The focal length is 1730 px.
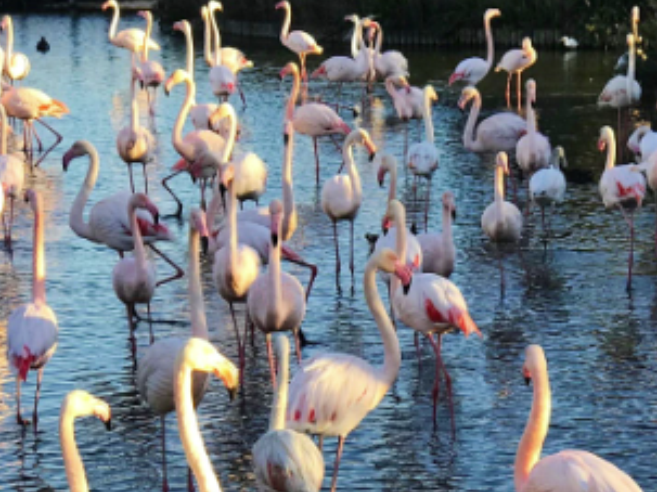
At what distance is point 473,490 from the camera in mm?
7919

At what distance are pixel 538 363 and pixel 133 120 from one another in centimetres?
903

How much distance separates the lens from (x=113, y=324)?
11.3 m

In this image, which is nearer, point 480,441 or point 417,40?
point 480,441

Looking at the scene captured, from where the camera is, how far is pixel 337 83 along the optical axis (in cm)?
2486

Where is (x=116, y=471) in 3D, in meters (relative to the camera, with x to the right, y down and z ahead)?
(-1.00, 1.07, 8.39)

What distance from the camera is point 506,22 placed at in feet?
88.6

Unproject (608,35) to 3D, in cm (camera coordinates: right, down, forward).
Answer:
(425, -322, 2618)

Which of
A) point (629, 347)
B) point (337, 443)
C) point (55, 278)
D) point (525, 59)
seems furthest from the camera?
point (525, 59)

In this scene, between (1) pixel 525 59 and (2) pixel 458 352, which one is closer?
(2) pixel 458 352

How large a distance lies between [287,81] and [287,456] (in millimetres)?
17352

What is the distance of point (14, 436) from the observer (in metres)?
8.95

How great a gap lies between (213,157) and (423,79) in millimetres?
10186

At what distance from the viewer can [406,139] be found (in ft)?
61.6

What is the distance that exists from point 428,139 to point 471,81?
19.0ft

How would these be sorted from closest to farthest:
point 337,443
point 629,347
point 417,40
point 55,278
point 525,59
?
point 337,443
point 629,347
point 55,278
point 525,59
point 417,40

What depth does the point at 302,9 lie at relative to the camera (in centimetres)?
2965

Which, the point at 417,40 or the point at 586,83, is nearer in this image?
the point at 586,83

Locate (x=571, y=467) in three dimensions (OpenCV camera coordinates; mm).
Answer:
(891, 815, 6302)

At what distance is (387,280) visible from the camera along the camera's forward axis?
11293 mm

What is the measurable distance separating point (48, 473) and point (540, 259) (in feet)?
18.1

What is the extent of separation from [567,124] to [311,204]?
5258 mm

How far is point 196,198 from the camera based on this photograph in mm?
15506
